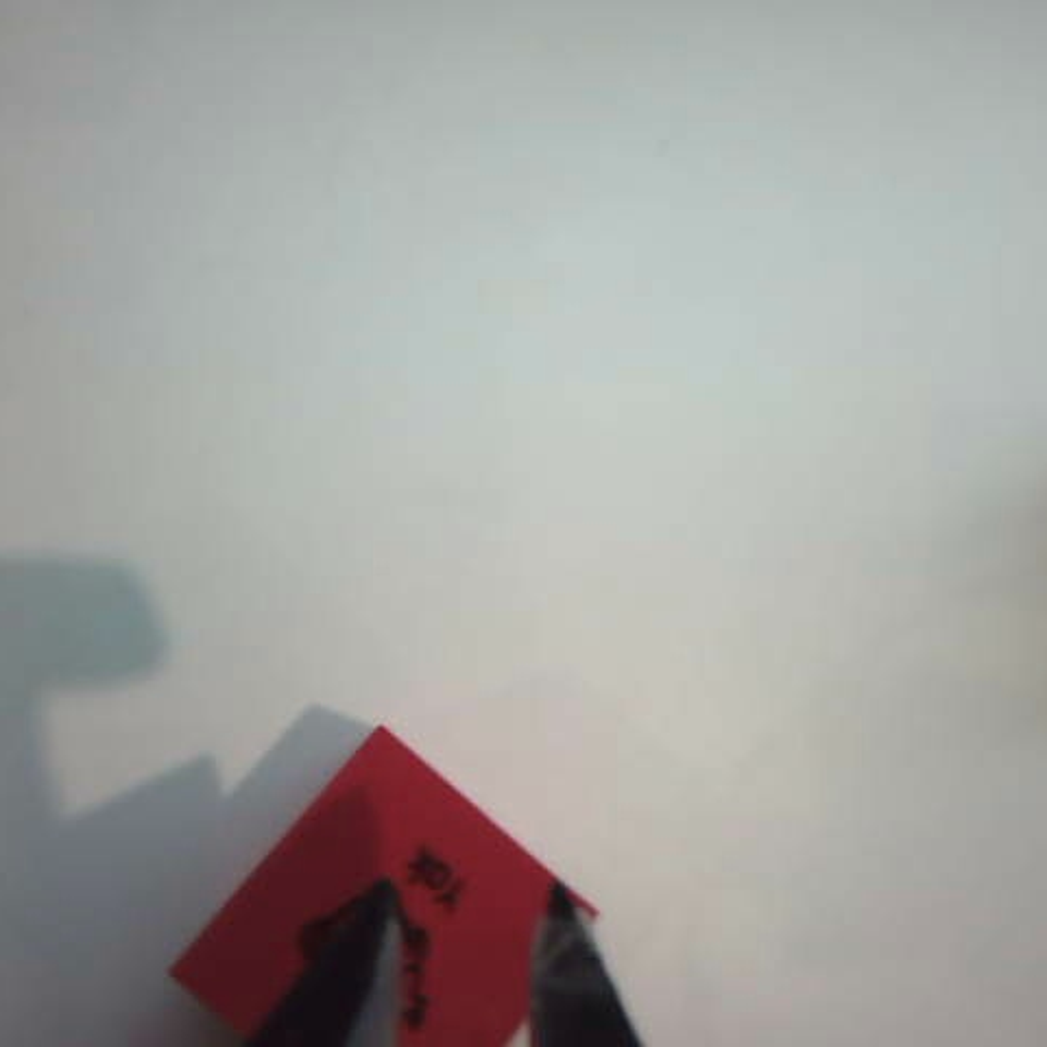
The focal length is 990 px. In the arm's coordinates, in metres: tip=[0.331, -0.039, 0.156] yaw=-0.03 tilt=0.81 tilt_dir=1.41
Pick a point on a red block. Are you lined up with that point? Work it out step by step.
Red block: at (369, 816)
Going straight down, the gripper lands at: (444, 881)
Gap right in the image ≈ -0.013 m
Gap up in the image ≈ 0.010 m
Image right, in the arm's axes = (cos(yaw), sin(yaw)) = (cos(-0.03), sin(-0.03)) = (1.000, -0.030)
Image up, in the arm's axes = (-sin(yaw), cos(yaw)) = (0.030, 1.000)
Move = gap right · image right + gap up · image up = -0.013 · (1.000, -0.030) + 0.010 · (0.030, 1.000) = (-0.013, 0.010) m
Goal = tip + move = (0.331, -0.039) + (-0.013, 0.010) = (0.318, -0.029) m
Distance to move = √((-0.013)² + 0.010²) = 0.016 m
Lined up (within 0.02 m)? 0.016 < 0.02, so yes
